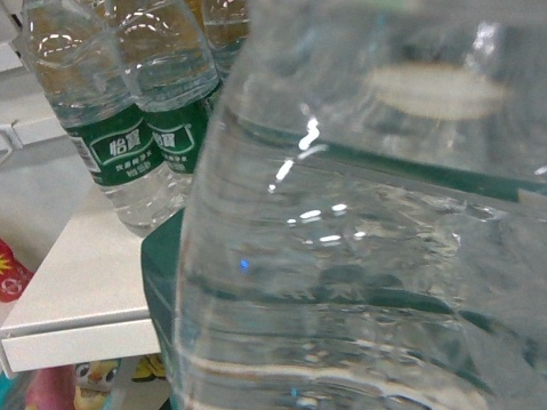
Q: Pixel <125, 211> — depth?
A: 15.3 inches
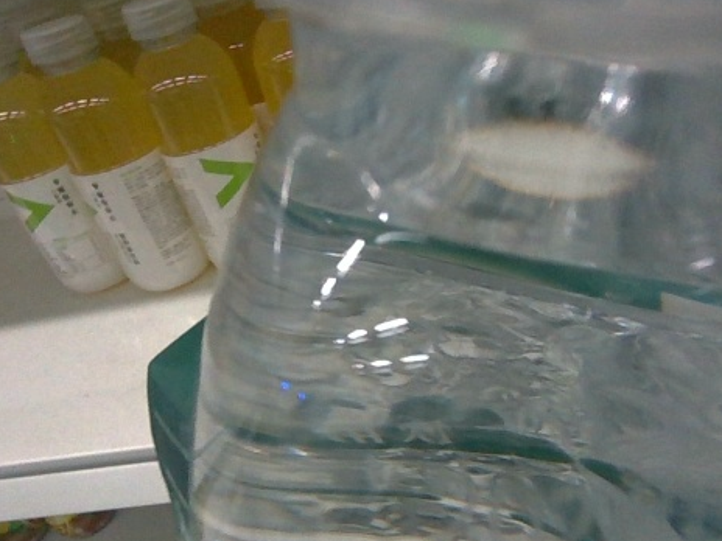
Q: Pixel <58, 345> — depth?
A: 17.1 inches
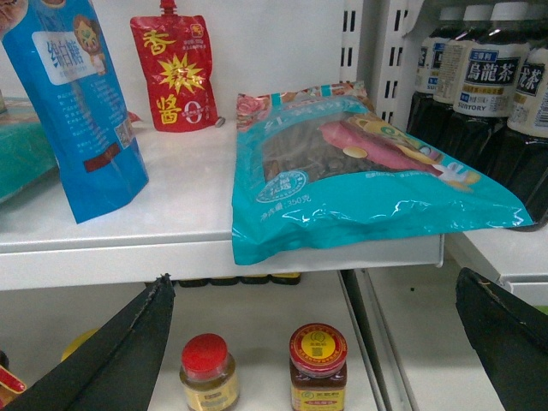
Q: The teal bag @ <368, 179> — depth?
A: 9.9 inches
